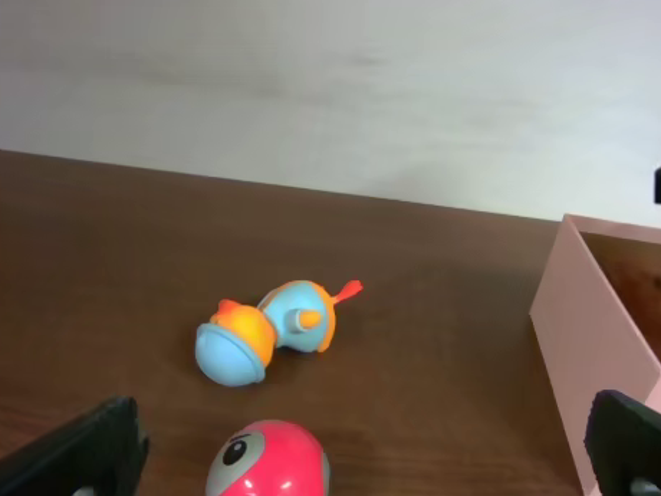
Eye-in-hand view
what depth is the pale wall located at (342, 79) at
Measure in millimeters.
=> 566 mm from the camera.
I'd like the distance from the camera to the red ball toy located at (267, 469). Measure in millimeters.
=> Around 214 mm.
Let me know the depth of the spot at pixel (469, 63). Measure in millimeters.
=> 536 mm.
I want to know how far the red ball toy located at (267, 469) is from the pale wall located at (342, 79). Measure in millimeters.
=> ~467 mm
